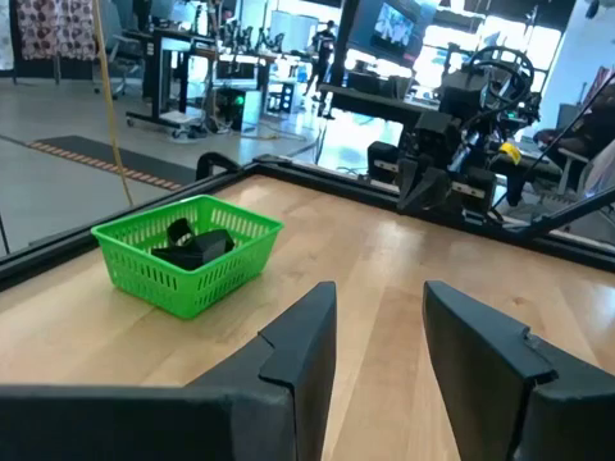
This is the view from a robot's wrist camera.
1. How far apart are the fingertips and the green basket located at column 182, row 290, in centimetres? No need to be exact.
29 cm
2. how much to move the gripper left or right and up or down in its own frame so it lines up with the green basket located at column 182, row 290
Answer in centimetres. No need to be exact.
15 cm left and 11 cm down
